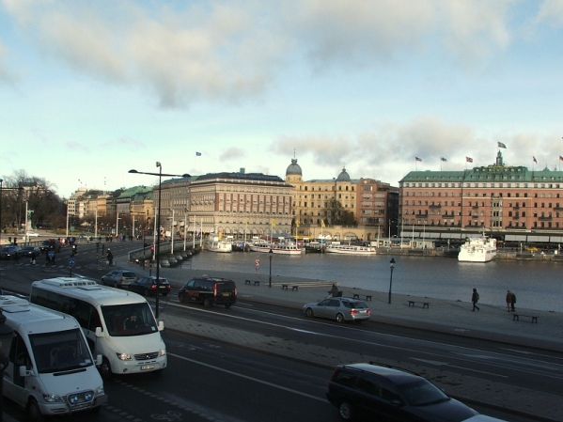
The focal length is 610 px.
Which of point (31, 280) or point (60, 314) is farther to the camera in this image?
point (31, 280)

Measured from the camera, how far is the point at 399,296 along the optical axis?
165ft

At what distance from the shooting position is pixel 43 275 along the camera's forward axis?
172ft

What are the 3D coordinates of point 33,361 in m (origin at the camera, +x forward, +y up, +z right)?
(13.80, -3.38, -5.57)

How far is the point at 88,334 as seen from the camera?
18.3 meters

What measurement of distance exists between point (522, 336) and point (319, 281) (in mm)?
32799

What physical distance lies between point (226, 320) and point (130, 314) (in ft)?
43.0

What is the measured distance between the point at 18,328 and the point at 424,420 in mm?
9465

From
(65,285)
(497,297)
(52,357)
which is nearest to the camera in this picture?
(52,357)

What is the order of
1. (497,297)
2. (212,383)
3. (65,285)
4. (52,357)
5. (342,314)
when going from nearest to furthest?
(52,357), (212,383), (65,285), (342,314), (497,297)

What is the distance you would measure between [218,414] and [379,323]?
2056 cm

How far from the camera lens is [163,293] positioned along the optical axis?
143 feet

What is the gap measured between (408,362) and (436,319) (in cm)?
1642

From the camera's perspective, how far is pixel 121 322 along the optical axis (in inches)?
708

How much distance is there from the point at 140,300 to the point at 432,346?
1342 cm

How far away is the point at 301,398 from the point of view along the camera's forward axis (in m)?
16.1

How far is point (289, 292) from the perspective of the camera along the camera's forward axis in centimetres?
4922

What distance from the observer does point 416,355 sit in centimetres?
2322

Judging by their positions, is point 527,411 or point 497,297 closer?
point 527,411

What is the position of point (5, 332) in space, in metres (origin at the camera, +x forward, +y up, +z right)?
(12.05, -2.38, -5.42)

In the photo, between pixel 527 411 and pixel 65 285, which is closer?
pixel 527 411

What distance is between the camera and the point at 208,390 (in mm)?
16623

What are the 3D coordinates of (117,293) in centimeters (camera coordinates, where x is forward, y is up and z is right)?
(1926, -259, -515)
